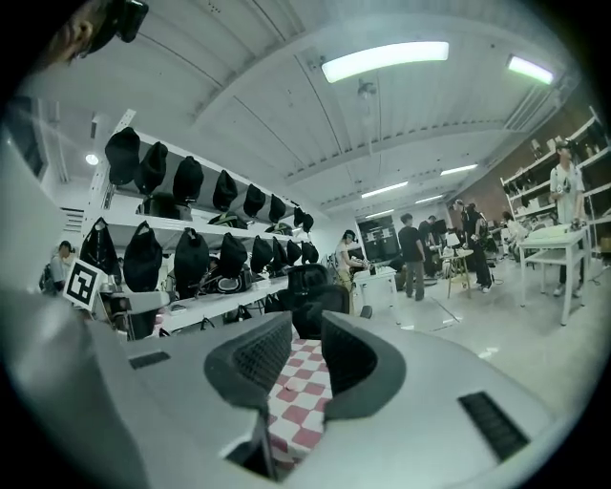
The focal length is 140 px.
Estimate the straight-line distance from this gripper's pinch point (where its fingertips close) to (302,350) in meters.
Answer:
0.852

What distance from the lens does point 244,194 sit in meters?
1.164

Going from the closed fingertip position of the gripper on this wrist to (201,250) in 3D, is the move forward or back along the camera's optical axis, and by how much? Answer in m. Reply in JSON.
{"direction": "forward", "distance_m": 0.431}

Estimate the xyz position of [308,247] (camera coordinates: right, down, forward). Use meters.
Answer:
(0.042, 0.059, 1.615)

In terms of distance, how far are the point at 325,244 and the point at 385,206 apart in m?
2.342

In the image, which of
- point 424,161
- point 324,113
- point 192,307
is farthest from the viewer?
point 424,161

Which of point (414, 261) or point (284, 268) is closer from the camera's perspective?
point (284, 268)

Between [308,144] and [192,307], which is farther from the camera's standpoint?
[308,144]

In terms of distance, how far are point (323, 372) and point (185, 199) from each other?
1.050 metres

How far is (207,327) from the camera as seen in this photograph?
1.679 feet

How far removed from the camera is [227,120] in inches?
49.51

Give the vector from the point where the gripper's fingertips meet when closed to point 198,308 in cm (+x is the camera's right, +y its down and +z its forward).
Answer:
(-50.6, 26.1, 45.4)

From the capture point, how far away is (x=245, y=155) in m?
1.910

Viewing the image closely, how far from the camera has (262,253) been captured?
907 millimetres

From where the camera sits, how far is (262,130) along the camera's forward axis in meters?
1.548

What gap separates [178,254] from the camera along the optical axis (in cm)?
47.2

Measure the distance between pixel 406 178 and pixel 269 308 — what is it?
14.932 feet

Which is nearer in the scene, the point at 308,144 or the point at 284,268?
the point at 284,268

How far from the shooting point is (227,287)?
0.964 m

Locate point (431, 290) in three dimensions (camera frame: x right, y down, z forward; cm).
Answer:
(256.3, 98.2, 229.3)

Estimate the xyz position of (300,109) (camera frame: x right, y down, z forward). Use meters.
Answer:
(-0.058, -1.589, 1.348)

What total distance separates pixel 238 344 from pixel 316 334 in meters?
0.962

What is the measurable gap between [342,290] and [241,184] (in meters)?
1.020

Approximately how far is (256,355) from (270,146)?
2.385m

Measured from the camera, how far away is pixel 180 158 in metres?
0.566

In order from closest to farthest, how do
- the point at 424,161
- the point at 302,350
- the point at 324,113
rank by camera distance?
1. the point at 302,350
2. the point at 324,113
3. the point at 424,161

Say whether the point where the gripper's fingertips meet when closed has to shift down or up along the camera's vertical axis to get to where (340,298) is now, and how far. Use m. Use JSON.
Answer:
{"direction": "down", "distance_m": 0.264}
